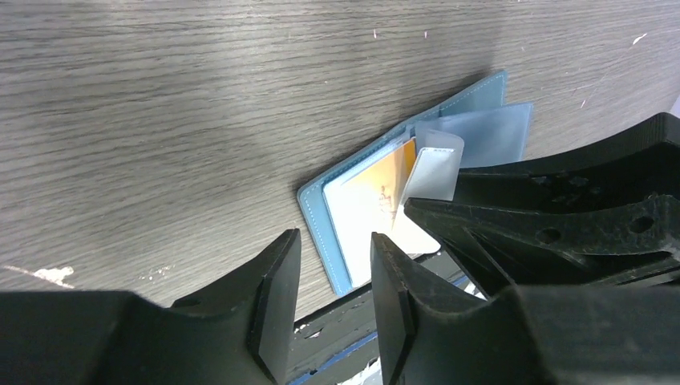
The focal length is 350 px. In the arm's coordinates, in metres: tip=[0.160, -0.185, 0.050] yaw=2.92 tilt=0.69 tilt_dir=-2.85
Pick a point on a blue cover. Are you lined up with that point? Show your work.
Blue cover: pixel (483, 96)
Going straight down, the gripper lands at: (286, 195)
Error right in the image ≈ 0.136 m
Error up in the image ≈ 0.032 m
Image right, in the arm's axes = (cos(yaw), sin(yaw)) = (cos(2.92), sin(2.92)) = (-0.976, 0.220)
Image up, in the arm's axes = (-sin(yaw), cos(yaw)) = (-0.220, -0.976)
Move = error right × image right + error up × image up = 0.136 × (-0.976, 0.220) + 0.032 × (-0.220, -0.976) = (-0.140, -0.001) m
Goal = tip + move = (0.160, -0.185) + (-0.140, -0.001) = (0.020, -0.186) m
Length of the move = √((-0.140)² + (-0.001)²) = 0.140 m
Lined up (within 0.02 m)? 0.140 ≥ 0.02, so no
